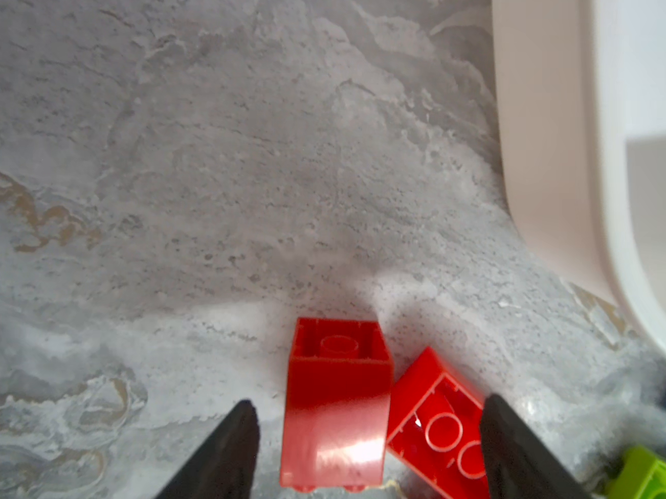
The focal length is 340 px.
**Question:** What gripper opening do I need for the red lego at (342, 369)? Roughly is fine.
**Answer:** To grasp the red lego at (342, 369), the gripper must open about 3 centimetres.

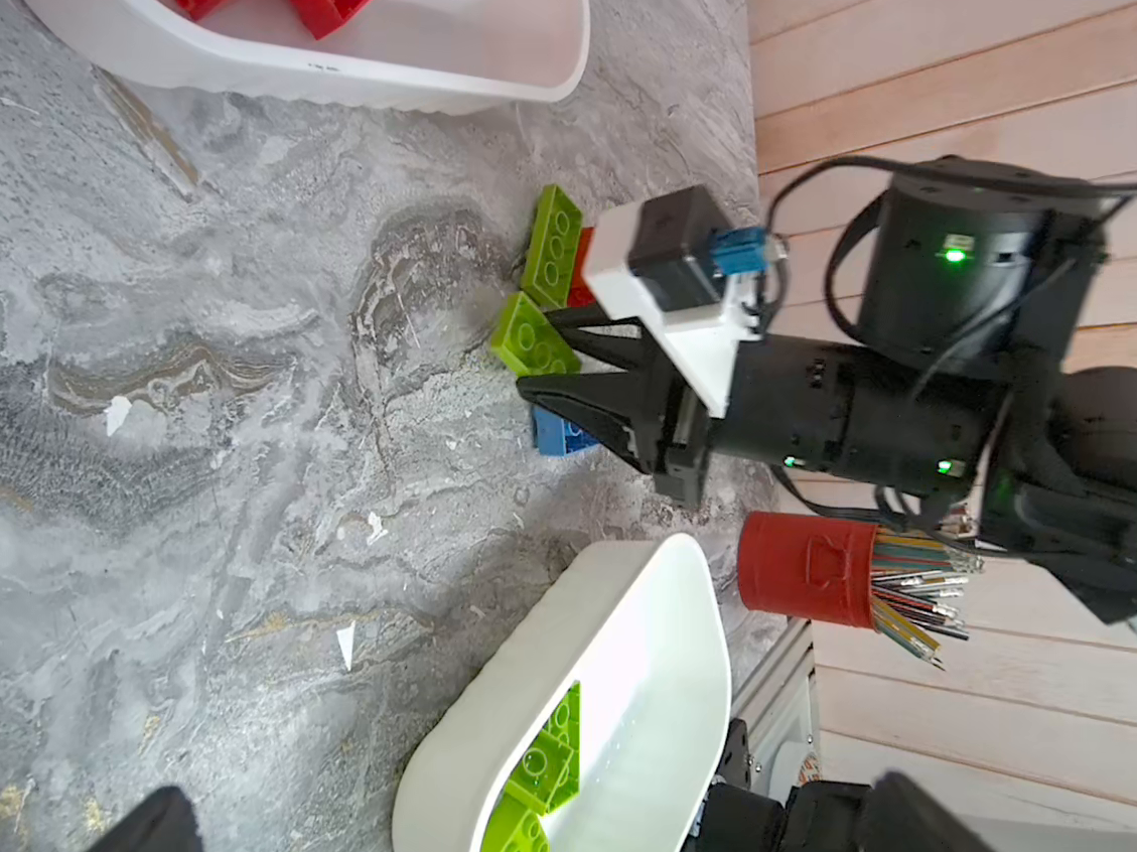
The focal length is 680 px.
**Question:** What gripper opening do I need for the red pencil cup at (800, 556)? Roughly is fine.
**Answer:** To grasp the red pencil cup at (800, 556), the gripper must open about 11 centimetres.

